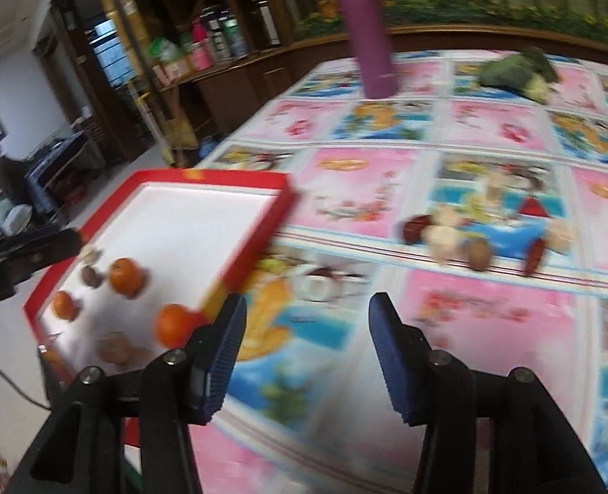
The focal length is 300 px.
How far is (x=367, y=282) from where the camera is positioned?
0.201m

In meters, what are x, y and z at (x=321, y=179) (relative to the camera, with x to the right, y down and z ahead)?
(0.018, -0.068, 0.301)

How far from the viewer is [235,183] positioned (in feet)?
1.016

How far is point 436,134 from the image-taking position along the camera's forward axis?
0.301 meters

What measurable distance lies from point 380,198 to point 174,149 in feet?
7.792

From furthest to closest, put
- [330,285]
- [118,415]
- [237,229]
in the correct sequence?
1. [237,229]
2. [330,285]
3. [118,415]

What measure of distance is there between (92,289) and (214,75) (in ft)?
5.032

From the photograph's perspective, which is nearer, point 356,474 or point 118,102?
point 356,474

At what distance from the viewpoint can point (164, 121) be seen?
1978mm

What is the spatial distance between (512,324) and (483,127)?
0.247m

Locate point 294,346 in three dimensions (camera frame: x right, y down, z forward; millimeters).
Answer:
(-6, 63, 183)

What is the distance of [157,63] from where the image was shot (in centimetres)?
155.4

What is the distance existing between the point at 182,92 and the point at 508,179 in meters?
2.102

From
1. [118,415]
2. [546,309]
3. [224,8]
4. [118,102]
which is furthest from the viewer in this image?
[118,102]

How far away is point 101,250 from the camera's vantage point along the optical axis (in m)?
0.313

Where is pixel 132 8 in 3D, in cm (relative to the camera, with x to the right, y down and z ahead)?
(-117.9, -157.8, 127.7)

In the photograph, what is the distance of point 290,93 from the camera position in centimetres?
50.9

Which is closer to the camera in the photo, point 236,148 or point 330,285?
point 330,285

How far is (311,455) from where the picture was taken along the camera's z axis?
13.1 cm

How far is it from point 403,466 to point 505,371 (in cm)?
7.5

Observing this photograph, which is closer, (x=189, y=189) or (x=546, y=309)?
(x=546, y=309)

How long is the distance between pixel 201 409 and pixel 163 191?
1.184 feet

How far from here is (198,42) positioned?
1.451 meters
